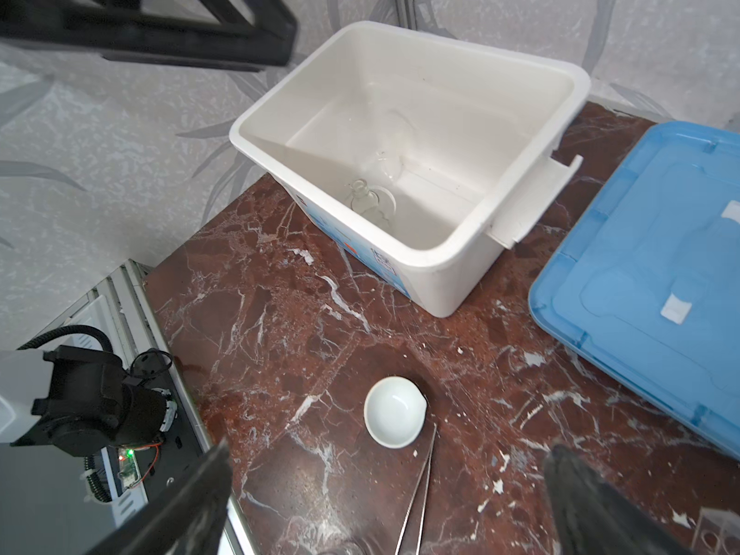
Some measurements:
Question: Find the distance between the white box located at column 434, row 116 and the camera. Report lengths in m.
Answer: Approximately 0.431 meters.

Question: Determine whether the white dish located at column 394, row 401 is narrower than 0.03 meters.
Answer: no

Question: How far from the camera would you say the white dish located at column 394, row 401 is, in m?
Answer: Depth: 0.342 meters.

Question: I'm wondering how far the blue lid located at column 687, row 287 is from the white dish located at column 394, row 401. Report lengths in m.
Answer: Approximately 0.331 meters.

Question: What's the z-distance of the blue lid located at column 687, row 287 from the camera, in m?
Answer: Somewhere near 0.329 meters.

